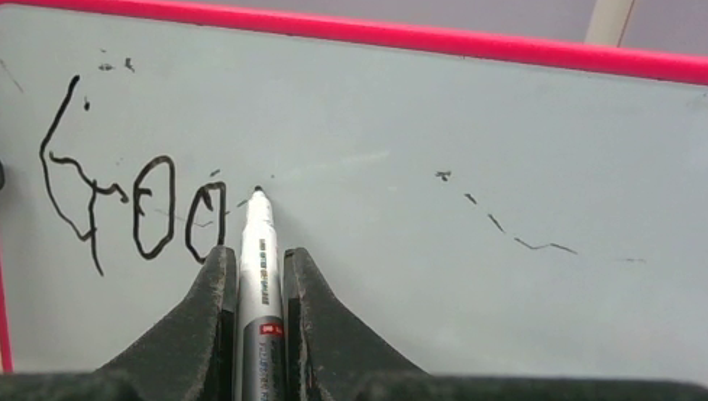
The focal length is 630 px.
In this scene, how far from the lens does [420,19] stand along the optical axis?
566 mm

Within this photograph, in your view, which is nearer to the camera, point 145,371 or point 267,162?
point 145,371

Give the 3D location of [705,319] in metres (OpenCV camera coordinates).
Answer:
(0.091, 0.031, 0.177)

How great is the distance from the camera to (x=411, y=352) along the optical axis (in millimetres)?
207

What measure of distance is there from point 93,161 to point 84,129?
0.040 feet

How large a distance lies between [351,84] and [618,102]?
7.1 cm

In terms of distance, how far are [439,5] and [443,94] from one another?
401 millimetres

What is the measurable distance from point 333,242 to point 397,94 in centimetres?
5.2

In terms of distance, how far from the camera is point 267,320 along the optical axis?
0.358ft

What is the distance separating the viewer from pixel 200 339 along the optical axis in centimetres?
9.4

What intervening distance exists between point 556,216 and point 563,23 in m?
0.395

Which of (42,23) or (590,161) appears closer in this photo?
(590,161)

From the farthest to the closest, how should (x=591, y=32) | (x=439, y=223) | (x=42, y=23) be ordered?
1. (x=591, y=32)
2. (x=42, y=23)
3. (x=439, y=223)

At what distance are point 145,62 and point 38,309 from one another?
0.126 m

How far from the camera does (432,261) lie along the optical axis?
0.196 m

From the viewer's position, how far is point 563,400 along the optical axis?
36 millimetres

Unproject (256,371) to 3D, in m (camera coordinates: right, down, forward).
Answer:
(-0.013, 0.023, 0.084)

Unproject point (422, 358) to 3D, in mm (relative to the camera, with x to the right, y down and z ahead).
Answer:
(21, 51, 207)

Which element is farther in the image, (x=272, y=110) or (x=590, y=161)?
(x=272, y=110)

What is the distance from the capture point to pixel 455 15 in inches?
21.81

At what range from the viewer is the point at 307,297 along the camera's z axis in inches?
4.47

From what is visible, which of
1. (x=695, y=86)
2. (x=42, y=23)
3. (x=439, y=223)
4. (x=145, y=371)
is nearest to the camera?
(x=145, y=371)

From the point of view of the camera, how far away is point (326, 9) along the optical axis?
58.8 centimetres
